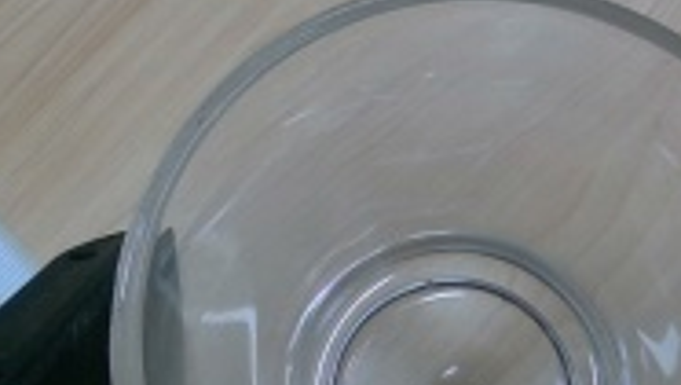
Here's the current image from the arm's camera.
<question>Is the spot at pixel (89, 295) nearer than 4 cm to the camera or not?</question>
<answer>no</answer>
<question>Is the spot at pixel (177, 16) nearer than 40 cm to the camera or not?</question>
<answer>yes</answer>
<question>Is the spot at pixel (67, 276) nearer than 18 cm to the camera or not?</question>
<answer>yes</answer>
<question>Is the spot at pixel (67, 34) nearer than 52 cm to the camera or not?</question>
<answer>yes</answer>
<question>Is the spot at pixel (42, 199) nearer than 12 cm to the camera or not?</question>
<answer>no</answer>
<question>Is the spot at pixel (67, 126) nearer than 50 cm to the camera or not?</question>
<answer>yes</answer>
